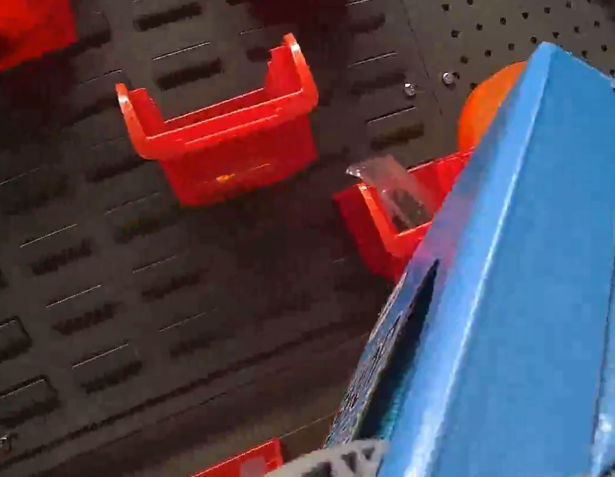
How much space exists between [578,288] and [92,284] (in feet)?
1.44

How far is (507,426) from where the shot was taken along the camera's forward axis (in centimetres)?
8.6

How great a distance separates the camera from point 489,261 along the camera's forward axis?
0.344ft

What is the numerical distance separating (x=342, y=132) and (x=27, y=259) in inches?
10.62

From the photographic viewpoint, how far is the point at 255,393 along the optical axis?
490mm

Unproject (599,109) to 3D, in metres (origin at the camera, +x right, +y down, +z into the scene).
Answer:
(0.076, -0.036, 0.141)

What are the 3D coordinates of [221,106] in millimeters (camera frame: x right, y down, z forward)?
(-71, -106, 485)

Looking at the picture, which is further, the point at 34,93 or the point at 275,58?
the point at 34,93

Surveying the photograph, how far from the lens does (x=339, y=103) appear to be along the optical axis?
501 mm

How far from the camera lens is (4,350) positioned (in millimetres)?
474

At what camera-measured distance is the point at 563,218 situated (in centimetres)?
11.5

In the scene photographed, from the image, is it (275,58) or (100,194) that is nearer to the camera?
(275,58)

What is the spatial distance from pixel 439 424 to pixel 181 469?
1.480 feet

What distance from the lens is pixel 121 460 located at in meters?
0.48

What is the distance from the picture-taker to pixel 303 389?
1.615ft

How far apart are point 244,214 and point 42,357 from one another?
0.639 feet

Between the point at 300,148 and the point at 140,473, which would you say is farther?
the point at 140,473

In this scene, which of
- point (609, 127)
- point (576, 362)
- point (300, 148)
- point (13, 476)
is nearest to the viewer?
point (576, 362)

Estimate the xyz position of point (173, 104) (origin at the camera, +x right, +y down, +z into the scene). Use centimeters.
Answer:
(-10.9, -10.7, 48.9)

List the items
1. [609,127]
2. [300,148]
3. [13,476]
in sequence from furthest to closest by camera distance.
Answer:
[13,476]
[300,148]
[609,127]

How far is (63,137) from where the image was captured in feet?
1.58

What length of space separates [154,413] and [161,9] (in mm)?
326

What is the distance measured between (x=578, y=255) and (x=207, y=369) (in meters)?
0.41
